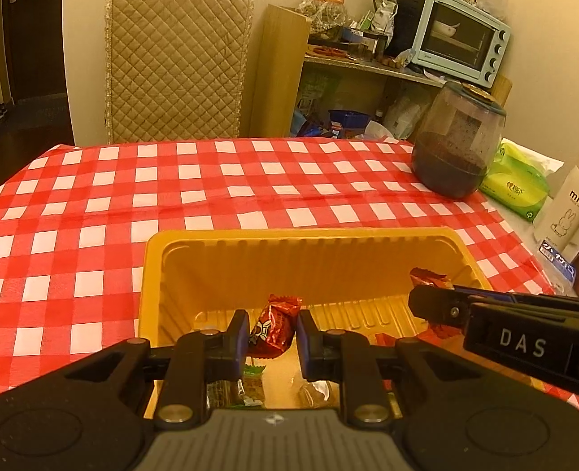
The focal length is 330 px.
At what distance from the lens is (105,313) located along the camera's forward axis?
239mm

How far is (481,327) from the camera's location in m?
0.106

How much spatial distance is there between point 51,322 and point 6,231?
0.471 ft

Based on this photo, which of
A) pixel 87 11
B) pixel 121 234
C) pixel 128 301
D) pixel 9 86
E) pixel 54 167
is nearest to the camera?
pixel 128 301

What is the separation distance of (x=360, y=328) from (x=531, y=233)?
42.1 centimetres

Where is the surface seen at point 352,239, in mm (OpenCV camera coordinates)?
(50, 3, 264)

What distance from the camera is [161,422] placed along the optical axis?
2.18 inches

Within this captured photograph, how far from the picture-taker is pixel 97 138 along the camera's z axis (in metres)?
1.129

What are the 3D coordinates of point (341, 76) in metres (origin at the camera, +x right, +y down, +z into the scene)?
(0.218, -0.649, 1.249)

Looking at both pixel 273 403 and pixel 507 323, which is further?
pixel 273 403

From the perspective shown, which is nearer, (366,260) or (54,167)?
(366,260)

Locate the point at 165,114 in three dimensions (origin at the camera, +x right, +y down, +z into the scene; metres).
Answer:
(-0.377, -0.371, 0.928)

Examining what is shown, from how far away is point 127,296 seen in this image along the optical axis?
25.6 centimetres

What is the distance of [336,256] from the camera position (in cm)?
26.9

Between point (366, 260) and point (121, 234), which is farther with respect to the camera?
point (121, 234)

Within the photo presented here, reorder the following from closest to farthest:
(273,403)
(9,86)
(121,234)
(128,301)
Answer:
(273,403), (128,301), (121,234), (9,86)

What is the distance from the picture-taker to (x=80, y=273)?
0.850ft

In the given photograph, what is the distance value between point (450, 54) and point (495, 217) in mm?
862

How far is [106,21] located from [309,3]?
0.640 meters

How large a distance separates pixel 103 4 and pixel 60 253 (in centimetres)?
103.6

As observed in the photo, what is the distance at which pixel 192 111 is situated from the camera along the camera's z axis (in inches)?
37.62

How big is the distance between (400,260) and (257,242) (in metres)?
0.132

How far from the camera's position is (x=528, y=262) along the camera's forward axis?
0.385m
